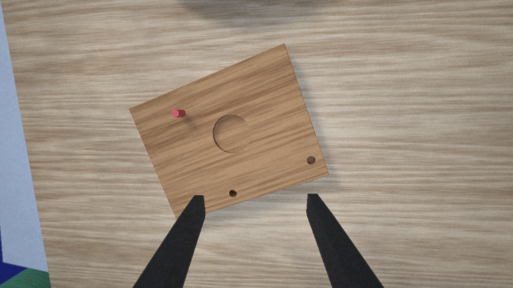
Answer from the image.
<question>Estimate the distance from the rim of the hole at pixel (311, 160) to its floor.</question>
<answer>7 millimetres.</answer>
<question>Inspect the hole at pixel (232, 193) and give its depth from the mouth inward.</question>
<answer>11 millimetres.</answer>
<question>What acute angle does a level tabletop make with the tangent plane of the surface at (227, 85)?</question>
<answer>0 deg.</answer>
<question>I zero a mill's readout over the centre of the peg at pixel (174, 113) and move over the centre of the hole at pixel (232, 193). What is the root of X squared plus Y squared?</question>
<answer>71 millimetres.</answer>
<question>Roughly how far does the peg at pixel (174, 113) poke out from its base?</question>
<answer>11 millimetres.</answer>
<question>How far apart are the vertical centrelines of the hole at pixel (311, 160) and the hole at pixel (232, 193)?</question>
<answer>63 millimetres.</answer>
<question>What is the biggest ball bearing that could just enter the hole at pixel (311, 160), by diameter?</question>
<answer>6 millimetres.</answer>
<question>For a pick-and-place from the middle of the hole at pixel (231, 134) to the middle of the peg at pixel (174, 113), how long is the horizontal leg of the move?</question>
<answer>40 millimetres.</answer>
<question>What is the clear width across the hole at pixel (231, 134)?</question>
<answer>28 millimetres.</answer>
